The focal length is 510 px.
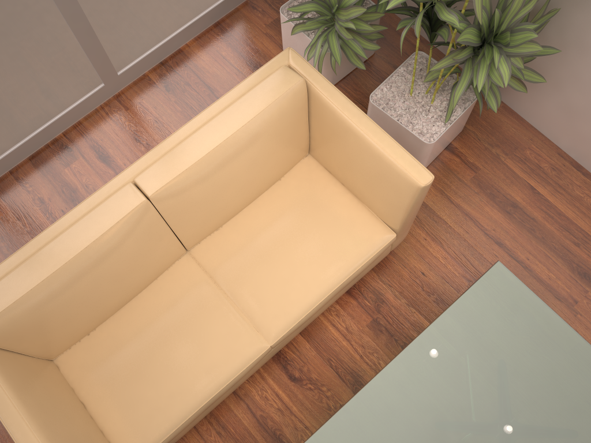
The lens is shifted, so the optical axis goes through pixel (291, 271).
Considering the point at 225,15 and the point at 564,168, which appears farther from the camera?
the point at 225,15

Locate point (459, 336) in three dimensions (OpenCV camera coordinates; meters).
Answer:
(0.66, 0.26, 2.01)

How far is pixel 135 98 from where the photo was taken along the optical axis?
10.1 ft

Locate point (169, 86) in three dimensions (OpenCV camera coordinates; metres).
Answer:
(-0.74, -1.12, 3.09)

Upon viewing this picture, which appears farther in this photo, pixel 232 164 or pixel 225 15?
pixel 225 15

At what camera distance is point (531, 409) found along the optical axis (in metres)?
1.91

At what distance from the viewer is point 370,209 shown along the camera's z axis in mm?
2359

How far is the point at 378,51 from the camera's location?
3.11 m

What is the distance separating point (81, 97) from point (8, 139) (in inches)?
18.0

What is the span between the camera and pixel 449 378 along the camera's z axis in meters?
1.96

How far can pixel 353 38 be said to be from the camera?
2551 millimetres

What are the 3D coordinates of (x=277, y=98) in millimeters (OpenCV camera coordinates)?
(-55, -693, 2051)

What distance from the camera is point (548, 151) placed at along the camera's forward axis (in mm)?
2855

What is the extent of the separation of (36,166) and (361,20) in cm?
198

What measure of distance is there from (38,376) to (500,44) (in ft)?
7.19

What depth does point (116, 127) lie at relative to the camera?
3020 millimetres

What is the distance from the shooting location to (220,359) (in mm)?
2154

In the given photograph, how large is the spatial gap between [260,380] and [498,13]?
6.06 ft

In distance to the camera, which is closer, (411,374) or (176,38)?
(411,374)

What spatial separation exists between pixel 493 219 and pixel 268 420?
159cm

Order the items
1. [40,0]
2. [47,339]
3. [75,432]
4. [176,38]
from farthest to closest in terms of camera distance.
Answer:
1. [176,38]
2. [40,0]
3. [47,339]
4. [75,432]

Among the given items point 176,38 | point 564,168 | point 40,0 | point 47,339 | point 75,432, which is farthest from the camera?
point 176,38

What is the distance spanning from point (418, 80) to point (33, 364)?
2.29 meters
